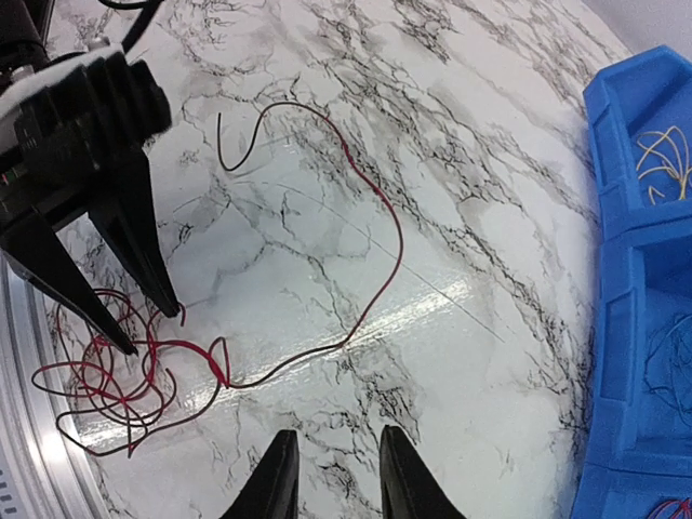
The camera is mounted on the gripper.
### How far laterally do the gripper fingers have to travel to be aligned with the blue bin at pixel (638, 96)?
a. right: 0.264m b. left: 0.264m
a

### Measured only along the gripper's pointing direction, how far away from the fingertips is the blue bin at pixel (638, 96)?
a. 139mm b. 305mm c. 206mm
c

